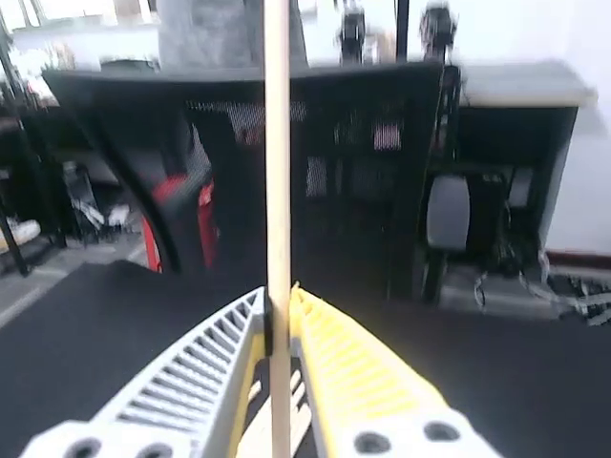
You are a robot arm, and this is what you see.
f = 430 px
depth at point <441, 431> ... 7.5 centimetres
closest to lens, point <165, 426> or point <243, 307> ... point <165, 426>
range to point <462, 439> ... 7.2 centimetres
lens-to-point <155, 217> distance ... 64.5 centimetres
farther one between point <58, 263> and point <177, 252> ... point <58, 263>
